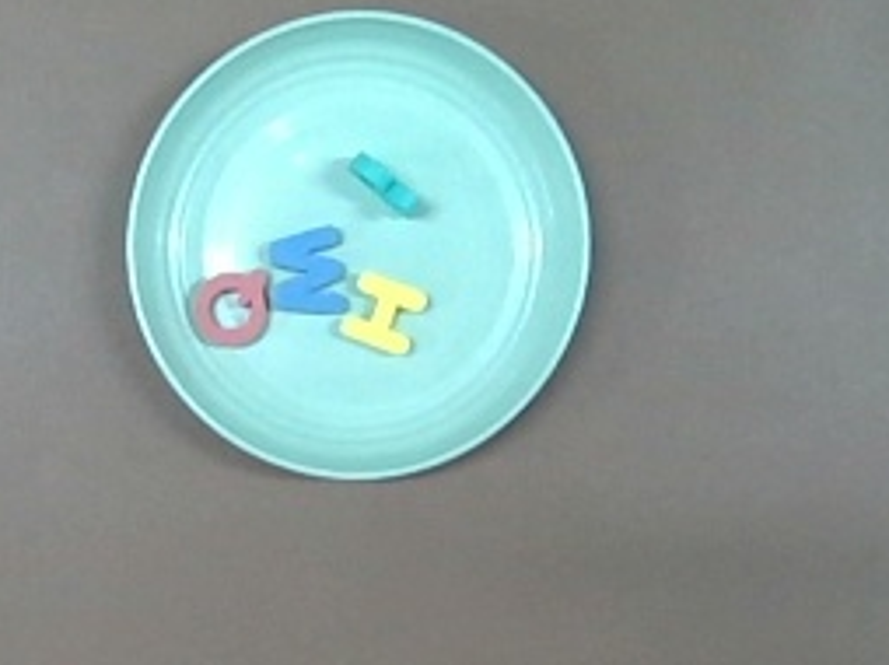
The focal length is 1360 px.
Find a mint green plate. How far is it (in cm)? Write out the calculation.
Pixel: (253, 152)
Opposite edges: (285, 467), (432, 25)
Span in pixels = √((432 - 285)² + (467 - 25)²) = 466 px
Physical span ≈ 20.0 cm
Distance = focal length × physical span / span in pixels = 1360 × 20.0 / 466 = 58.4 cm
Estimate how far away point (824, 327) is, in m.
0.61
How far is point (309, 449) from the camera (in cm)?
60.6
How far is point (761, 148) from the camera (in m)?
0.60
